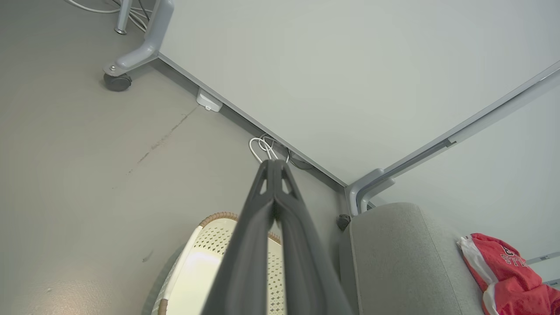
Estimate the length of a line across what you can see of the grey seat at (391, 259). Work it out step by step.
True span ≈ 32.2 cm
Edges: (339, 259), (462, 259)
Span in pixels = 462 − 339 = 123 px
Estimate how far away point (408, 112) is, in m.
0.719
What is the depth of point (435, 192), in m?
0.925
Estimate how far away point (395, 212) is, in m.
0.630
